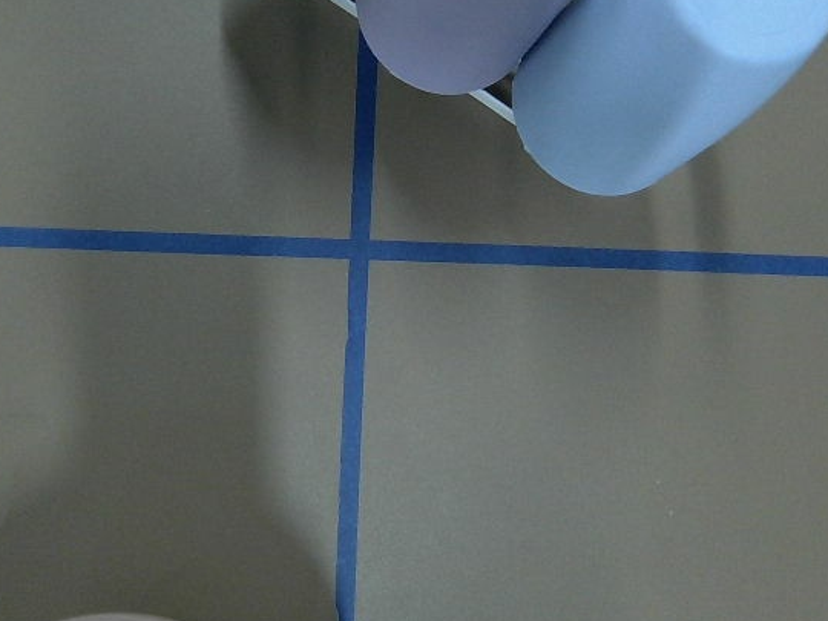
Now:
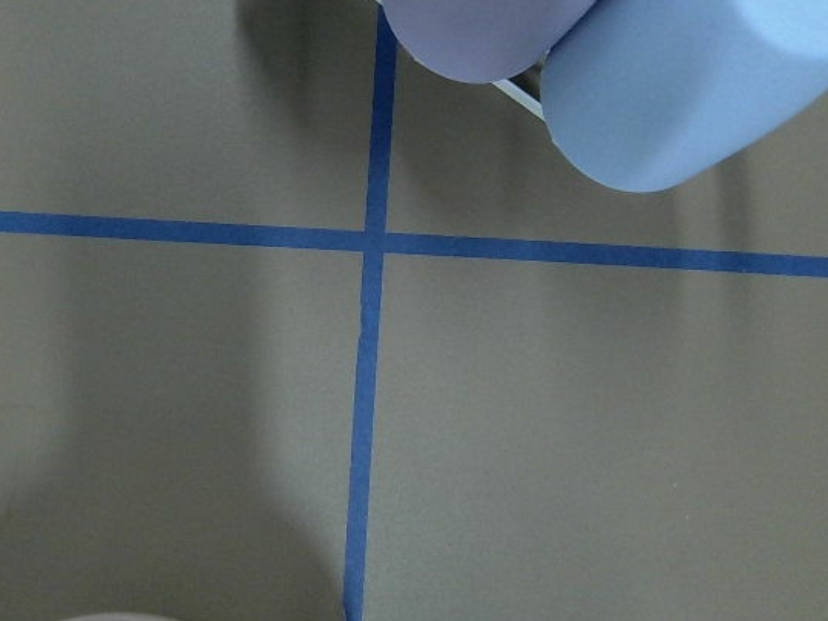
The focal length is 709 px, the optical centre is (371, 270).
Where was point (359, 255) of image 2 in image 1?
[345, 262]
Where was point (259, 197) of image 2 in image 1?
[248, 208]
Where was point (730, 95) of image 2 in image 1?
[682, 100]
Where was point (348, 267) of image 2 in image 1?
[335, 274]
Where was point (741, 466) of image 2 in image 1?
[722, 462]
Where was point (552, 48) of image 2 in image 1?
[523, 57]
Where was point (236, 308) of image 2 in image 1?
[227, 316]
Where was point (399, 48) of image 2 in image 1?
[377, 63]
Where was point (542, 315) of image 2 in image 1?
[523, 317]
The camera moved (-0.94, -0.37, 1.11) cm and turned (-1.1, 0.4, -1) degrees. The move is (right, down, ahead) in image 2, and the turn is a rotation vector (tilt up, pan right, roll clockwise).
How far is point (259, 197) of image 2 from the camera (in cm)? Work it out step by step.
Match in image 1: (248, 208)
Lens distortion: small
Corrected for the turn = (248, 208) rotated by (1.1, -0.4, 1) degrees = (244, 192)
Parallax in x = 244 − 259 = -15 px
Pixels from centre = 244 − 371 = -127 px
Depth = (focal length × move right − pixels from centre × move ahead) / parallax = (709 × (-0.94) − (-127) × 1.11) / (-15) = (-666.46 − (-140.97)) / (-15) = -525.49 / (-15) = 35.0 cm
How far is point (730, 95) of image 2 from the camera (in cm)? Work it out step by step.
Match in image 1: (682, 100)
Lens distortion: small
Corrected for the turn = (682, 100) rotated by (1.1, -0.4, 1) degrees = (681, 92)
Parallax in x = 681 − 730 = -49 px
Pixels from centre = 681 − 371 = 310 px
Depth = (focal length × move right − pixels from centre × move ahead) / parallax = (709 × (-0.94) − 310 × 1.11) / (-49) = (-666.46 − 344.1) / (-49) = -1010.56 / (-49) = 20.6 cm
